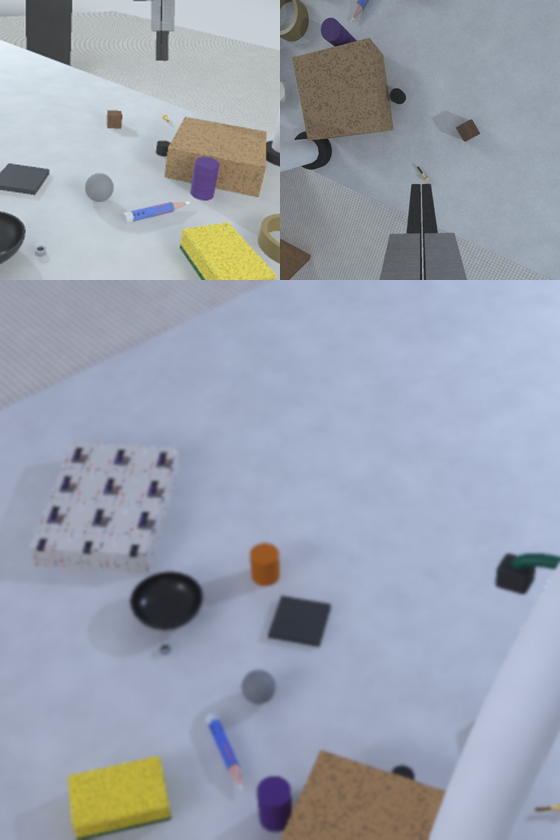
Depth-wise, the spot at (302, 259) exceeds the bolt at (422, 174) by 81 cm.
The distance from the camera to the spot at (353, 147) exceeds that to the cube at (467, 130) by 7 cm.
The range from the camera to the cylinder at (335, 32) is 24 cm.
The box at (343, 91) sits 25 cm from the camera.
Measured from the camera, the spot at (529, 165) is 27 cm away.
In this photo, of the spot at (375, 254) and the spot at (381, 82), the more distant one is the spot at (375, 254).
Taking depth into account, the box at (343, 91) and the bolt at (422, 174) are 22 cm apart.
